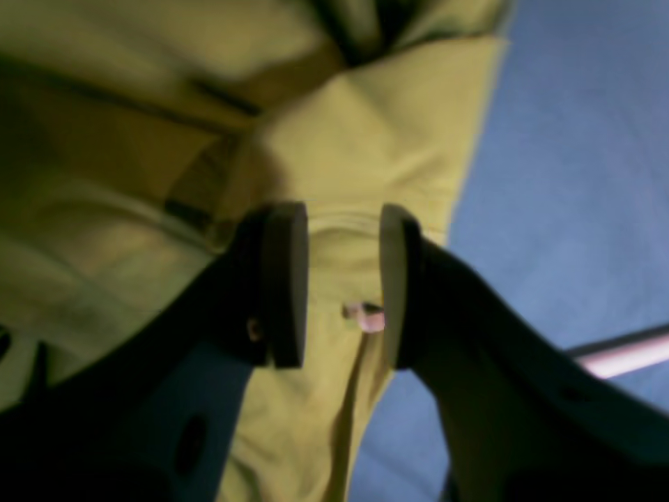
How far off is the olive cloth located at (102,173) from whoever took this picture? The olive cloth located at (102,173) lies at roughly 159 millimeters from the camera.
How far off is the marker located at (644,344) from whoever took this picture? The marker located at (644,344) lies at roughly 256 millimeters from the camera.
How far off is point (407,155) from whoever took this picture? Point (407,155) lies at roughly 171 millimeters from the camera.
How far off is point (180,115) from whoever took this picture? Point (180,115) lies at roughly 162 millimeters from the camera.
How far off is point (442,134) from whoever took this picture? Point (442,134) lies at roughly 176 millimeters from the camera.
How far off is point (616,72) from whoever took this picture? Point (616,72) lies at roughly 209 millimeters from the camera.
